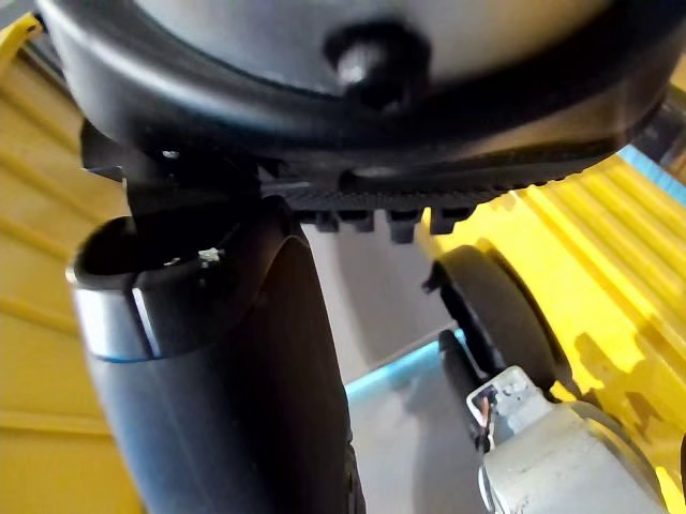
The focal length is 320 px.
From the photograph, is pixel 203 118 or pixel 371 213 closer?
pixel 203 118

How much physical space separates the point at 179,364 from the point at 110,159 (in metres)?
0.05

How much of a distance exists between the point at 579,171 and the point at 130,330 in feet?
0.28

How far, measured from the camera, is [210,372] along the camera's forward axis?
51 millimetres

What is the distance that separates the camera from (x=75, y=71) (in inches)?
2.11

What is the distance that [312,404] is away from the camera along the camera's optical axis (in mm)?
73

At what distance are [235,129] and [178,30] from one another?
15mm

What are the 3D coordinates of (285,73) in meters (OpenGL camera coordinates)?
(-0.010, 0.030, -0.050)

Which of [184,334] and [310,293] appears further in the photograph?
[310,293]

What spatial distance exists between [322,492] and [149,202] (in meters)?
0.08

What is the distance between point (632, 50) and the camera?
0.05 meters

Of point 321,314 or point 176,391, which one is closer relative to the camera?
point 176,391

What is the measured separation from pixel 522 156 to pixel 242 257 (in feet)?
0.18

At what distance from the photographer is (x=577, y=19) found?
4.5 centimetres

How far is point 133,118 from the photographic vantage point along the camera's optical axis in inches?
2.21

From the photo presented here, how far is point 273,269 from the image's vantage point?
0.207 ft

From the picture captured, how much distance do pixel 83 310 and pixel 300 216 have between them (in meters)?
0.05

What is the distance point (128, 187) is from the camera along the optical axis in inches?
2.57

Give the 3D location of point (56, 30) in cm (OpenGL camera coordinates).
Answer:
(-4.5, 3.6, -4.8)

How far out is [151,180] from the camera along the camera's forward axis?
0.216 ft

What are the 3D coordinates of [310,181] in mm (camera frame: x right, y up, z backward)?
(-9, 17, -69)
